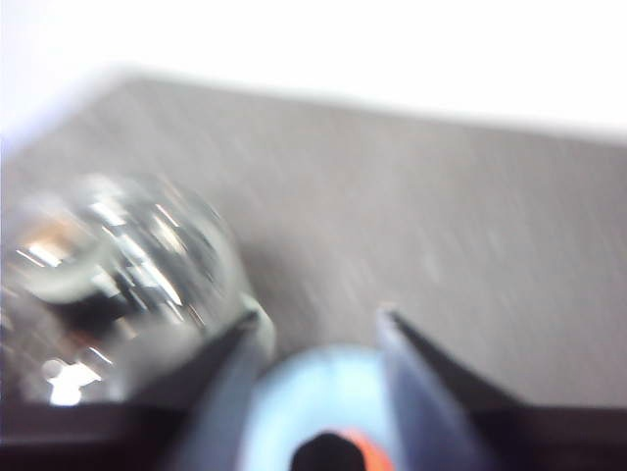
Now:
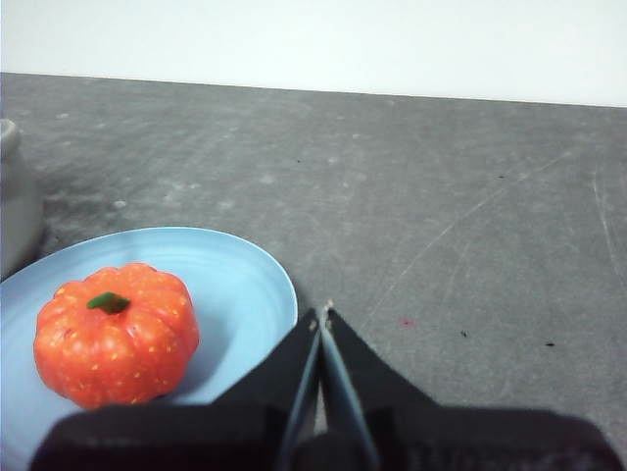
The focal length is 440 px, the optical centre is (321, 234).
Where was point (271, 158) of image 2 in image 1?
[435, 232]
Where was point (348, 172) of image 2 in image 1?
[513, 262]
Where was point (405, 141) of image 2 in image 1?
[576, 216]
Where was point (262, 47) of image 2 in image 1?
[425, 71]
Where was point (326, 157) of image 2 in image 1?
[490, 235]
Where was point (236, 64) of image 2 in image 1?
[397, 85]
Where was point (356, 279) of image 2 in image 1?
hidden
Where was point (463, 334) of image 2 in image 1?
out of view
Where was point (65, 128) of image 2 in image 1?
[248, 171]
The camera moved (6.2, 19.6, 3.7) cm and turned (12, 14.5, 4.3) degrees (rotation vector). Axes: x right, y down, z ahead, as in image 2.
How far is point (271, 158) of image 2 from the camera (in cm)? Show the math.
In image 1: (435, 232)
Lens distortion: small
Corrected for the turn = (435, 232) rotated by (-12, -14.5, -4.3) degrees = (325, 320)
Parallax in y = 320 - 158 = 162 px
Pixels from centre = 320 - 234 = 86 px
Depth = (focal length * move down - pixels from centre * move ahead) / parallax = (440 * 19.6 - 86 * 3.7) / 162 = (8624 - 318.2) / 162 = 8305.8 / 162 = 51.3 cm
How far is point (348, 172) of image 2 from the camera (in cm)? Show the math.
In image 1: (513, 262)
Lens distortion: small
Corrected for the turn = (513, 262) rotated by (-12, -14.5, -4.3) degrees = (400, 342)
Parallax in y = 342 - 172 = 170 px
Pixels from centre = 342 - 234 = 108 px
Depth = (focal length * move down - pixels from centre * move ahead) / parallax = (440 * 19.6 - 108 * 3.7) / 170 = (8624 - 399.6) / 170 = 8224.4 / 170 = 48.4 cm
